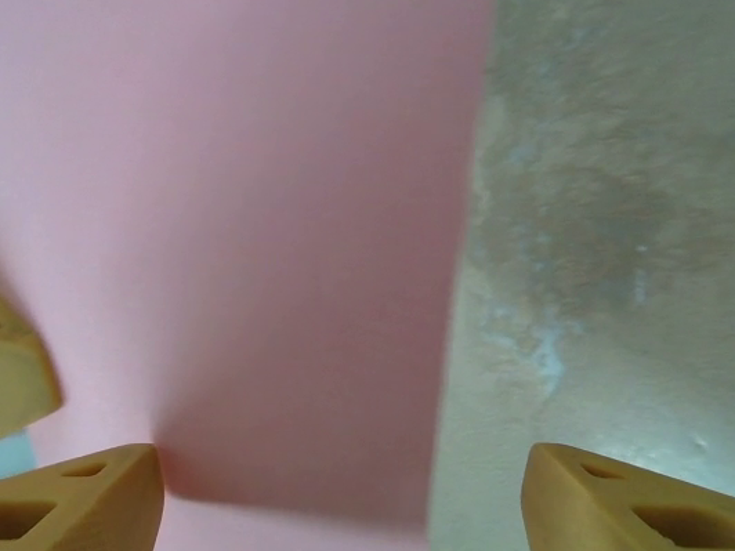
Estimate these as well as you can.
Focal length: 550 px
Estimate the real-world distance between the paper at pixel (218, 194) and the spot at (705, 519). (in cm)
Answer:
I'd say 7.9 centimetres.
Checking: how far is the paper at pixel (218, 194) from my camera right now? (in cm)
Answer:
Its depth is about 7.9 centimetres.
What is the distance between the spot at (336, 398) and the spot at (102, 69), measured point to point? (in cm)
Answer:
~6.2 centimetres
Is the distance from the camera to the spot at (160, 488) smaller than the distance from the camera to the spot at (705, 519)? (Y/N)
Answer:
N.
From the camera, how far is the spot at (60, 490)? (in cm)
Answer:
That's 7.1 centimetres.
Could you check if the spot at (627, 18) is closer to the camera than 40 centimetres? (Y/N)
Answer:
Y.
